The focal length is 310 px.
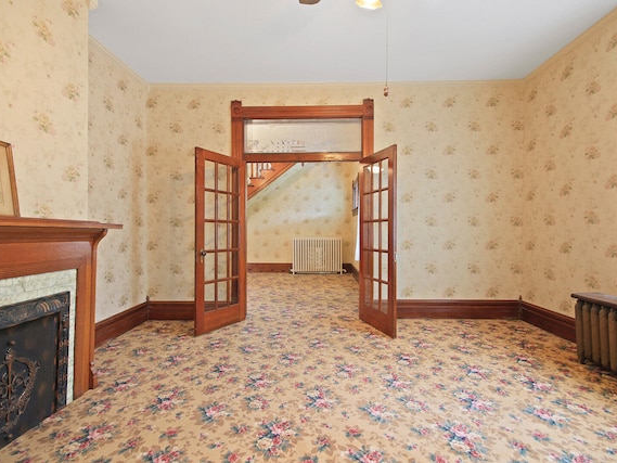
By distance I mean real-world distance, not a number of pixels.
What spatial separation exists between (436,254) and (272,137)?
244cm

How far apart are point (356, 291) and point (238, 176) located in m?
2.85

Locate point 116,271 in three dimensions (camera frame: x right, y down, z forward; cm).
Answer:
(-198, 41, 319)

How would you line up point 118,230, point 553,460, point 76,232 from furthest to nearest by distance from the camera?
1. point 118,230
2. point 76,232
3. point 553,460

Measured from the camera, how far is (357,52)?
2.99 metres

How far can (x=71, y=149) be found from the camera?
2.06 m

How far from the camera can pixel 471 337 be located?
2.98 meters

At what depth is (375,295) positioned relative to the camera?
11.5 feet

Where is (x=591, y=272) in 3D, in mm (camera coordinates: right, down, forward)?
(2523, 367, 2664)

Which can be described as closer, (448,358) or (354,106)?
(448,358)

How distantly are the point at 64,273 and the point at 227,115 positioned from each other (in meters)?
2.50

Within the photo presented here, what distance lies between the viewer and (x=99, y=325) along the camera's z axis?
9.34 feet

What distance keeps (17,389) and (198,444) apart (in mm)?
962

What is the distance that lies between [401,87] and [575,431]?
3.45 meters

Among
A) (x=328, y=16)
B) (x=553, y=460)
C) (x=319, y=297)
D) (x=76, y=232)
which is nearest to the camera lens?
(x=553, y=460)

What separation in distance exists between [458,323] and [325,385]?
2.08 metres

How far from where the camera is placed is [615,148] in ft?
8.05

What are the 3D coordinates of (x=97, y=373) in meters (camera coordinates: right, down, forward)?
(-1.50, 1.01, 2.20)

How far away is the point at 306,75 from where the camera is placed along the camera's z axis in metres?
3.48

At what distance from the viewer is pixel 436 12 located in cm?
240

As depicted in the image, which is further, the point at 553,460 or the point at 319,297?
the point at 319,297

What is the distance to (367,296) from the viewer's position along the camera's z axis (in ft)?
11.6

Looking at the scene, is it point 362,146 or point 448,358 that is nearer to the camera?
point 448,358
